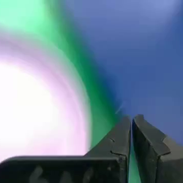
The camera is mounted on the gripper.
**For alignment with the plate at pixel (3, 102), what lateral step should the arm take, in cm? Number only. Positive means right.**
-13.2

**How far in front of the end effector tip, along its axis, is the plate at pixel (3, 102), in cm? Number only.**
6.5

